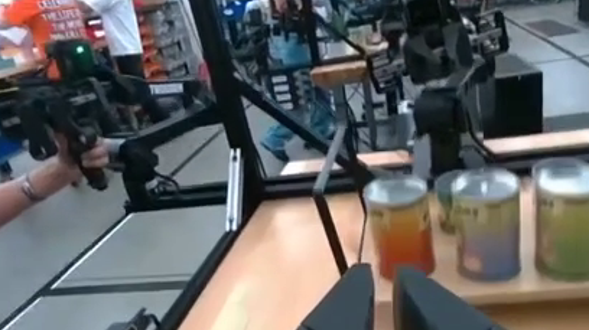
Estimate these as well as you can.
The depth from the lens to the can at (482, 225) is 18 inches.
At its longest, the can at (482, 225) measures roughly 5 inches.
